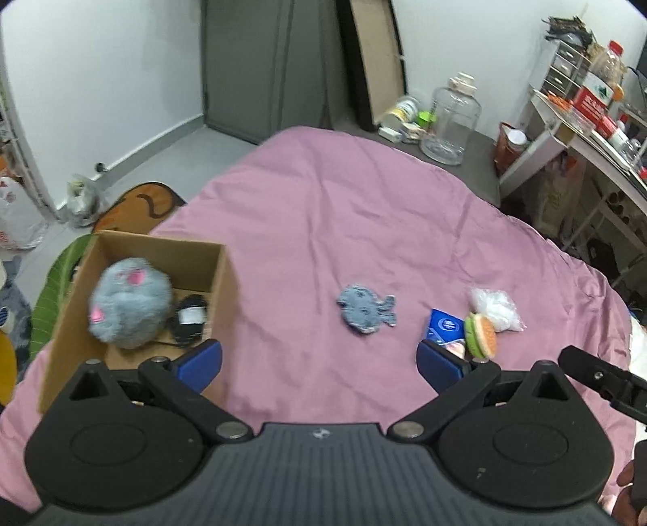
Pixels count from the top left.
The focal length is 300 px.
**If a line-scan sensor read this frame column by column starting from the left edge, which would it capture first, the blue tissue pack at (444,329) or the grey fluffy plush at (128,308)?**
the grey fluffy plush

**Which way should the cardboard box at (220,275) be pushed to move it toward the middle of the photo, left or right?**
right

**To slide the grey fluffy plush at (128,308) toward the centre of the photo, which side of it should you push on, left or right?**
left

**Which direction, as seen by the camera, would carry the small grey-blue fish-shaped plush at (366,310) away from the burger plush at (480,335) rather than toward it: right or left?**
left

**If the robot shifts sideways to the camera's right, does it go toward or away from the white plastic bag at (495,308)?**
toward

